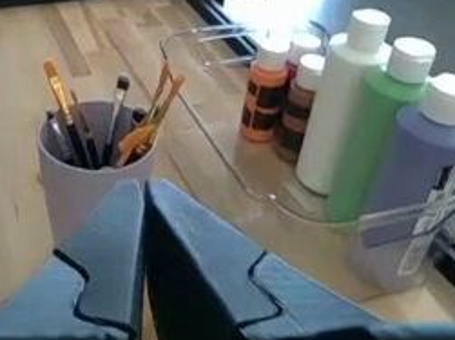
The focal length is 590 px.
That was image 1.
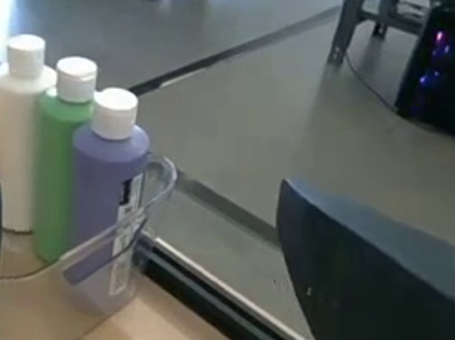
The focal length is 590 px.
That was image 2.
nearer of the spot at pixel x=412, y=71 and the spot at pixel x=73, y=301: the spot at pixel x=73, y=301
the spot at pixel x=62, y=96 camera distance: 38.4 centimeters
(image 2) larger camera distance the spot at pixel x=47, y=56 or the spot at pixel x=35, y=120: the spot at pixel x=47, y=56
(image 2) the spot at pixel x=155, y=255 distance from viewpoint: 47.9 centimeters
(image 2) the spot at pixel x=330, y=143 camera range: 245.4 centimeters
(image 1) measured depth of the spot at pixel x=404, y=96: 43.1 centimeters
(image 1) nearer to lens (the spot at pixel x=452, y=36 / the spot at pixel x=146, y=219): the spot at pixel x=146, y=219
